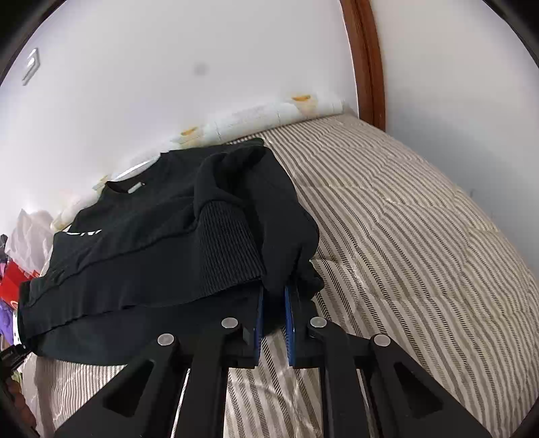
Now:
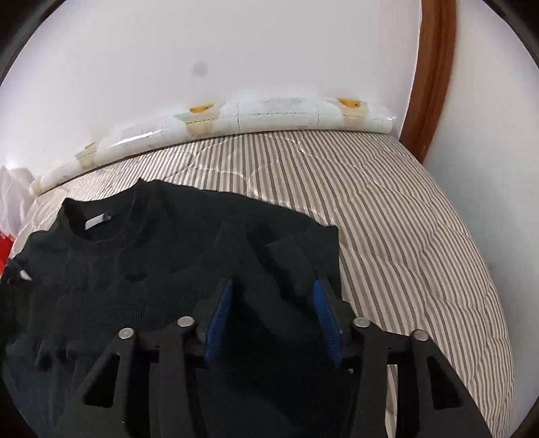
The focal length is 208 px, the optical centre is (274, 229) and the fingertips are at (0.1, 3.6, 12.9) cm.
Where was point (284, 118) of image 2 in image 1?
[253, 123]
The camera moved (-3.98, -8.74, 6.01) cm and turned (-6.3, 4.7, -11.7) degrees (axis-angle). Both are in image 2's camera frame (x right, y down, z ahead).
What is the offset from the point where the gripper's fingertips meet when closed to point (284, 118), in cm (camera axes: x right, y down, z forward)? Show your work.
In image 1: (253, 123)
Lens distortion: too large to triangulate
Estimated depth ~ 27.7 cm
Right of the camera ~ 1.5 cm
Down from the camera ~ -16.4 cm
From the fingertips = (right, down, depth) - fingertips = (1.5, -16.4, 27.7) - (0.1, 3.6, 12.9) = (1.4, -20.0, 14.8) cm
If I closed now, would that point be between the fingertips? no
